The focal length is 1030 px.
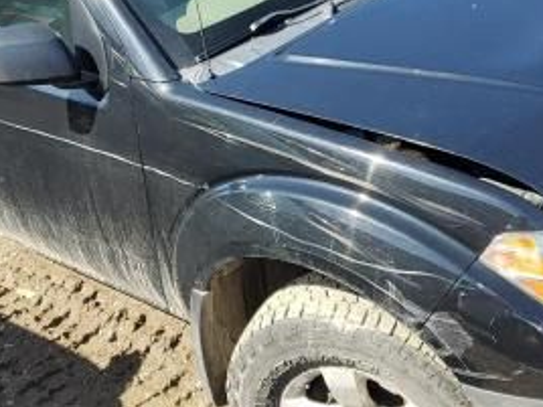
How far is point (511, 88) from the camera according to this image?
8.05 ft

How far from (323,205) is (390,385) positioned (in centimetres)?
48

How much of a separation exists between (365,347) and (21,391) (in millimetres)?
1660

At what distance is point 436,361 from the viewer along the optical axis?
2.38 meters

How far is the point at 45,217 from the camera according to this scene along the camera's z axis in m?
3.36

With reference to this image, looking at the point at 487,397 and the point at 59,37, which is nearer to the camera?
the point at 487,397

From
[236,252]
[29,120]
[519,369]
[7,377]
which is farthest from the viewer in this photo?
[7,377]

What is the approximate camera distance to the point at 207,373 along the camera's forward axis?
2998 millimetres

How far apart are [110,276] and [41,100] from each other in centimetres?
62

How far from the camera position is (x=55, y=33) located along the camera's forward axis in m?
2.88

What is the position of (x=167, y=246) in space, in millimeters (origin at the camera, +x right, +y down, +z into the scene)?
(-296, 120, 2931)

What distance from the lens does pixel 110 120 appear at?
288 centimetres

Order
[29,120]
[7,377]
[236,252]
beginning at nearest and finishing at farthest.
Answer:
[236,252], [29,120], [7,377]

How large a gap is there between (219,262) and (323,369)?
38cm

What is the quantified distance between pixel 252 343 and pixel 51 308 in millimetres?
1586

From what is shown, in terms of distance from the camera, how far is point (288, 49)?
9.02 ft

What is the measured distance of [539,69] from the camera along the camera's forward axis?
2513 millimetres

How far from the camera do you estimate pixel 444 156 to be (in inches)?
92.8

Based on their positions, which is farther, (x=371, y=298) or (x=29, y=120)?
(x=29, y=120)

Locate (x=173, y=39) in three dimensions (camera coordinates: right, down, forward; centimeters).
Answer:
(-27, -45, 281)

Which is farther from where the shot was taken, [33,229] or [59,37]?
[33,229]

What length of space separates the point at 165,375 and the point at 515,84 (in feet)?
5.65

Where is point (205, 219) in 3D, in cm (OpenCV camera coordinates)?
(-17, 4, 271)
